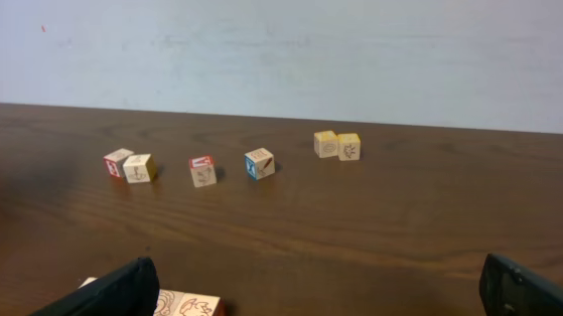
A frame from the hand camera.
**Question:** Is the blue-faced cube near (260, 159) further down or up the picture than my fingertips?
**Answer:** Up.

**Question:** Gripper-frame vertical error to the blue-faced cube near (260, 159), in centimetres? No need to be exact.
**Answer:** 10 centimetres down.

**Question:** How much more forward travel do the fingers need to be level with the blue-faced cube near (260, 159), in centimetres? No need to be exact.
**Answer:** ~32 centimetres.

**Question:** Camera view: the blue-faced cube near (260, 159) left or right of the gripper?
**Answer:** Left.

